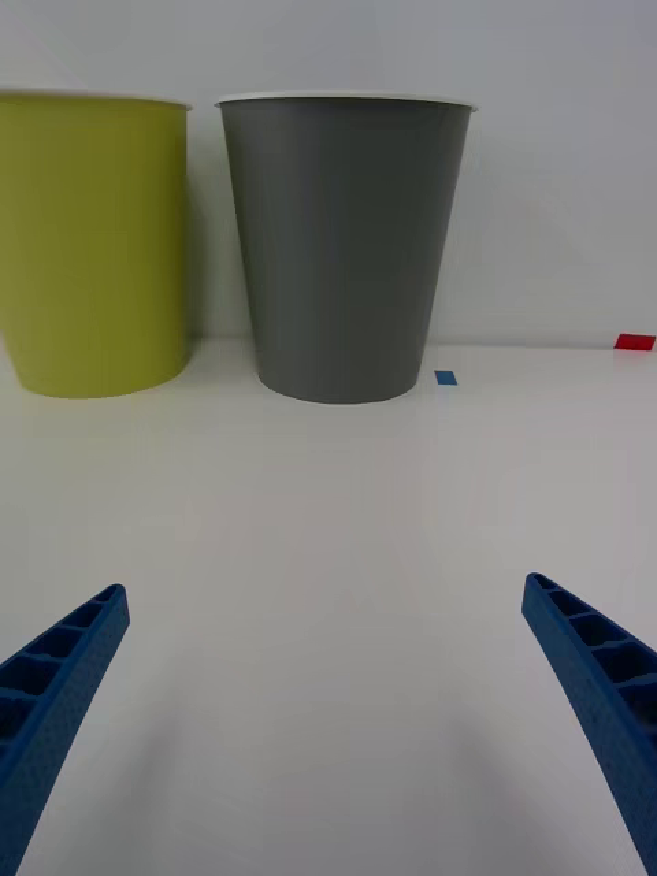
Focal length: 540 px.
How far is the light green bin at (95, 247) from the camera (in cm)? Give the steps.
Physical size: about 22.7 cm
Edge pixels: (94, 96), (94, 397)
Apparent size = 397 - 96 = 301 px
Depth = focal length * physical size / apparent size = 540 * 22.7 / 301 = 40.7 cm
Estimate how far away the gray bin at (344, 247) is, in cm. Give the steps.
Physical size: about 22.7 cm
Edge pixels: (339, 404), (345, 95)
Apparent size = sqrt((345 - 339)^2 + (404 - 95)^2) = 309 px
Depth = focal length * physical size / apparent size = 540 * 22.7 / 309 = 39.7 cm
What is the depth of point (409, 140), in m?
0.36
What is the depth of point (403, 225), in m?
0.40
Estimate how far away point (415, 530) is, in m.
0.31
